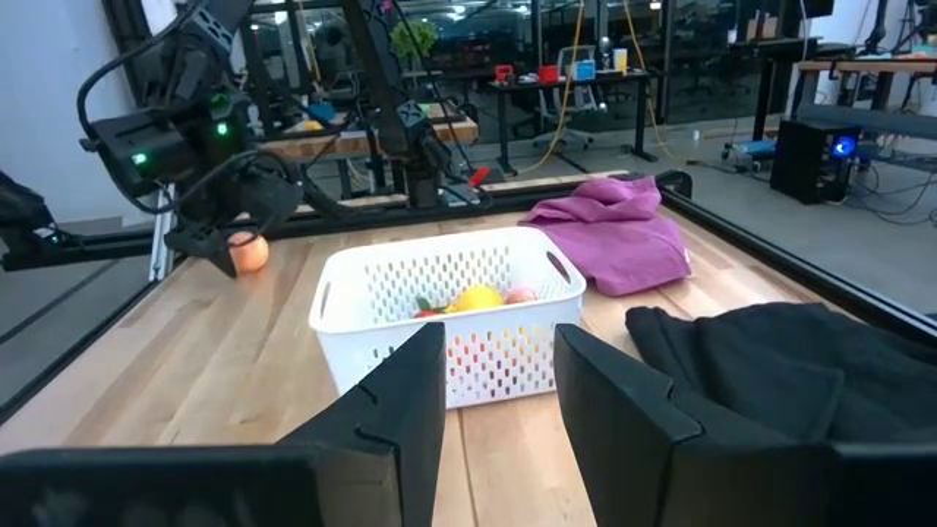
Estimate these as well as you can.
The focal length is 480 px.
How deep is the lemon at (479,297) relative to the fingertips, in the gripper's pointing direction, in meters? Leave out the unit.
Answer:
0.266
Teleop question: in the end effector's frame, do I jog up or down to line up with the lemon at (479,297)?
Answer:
down
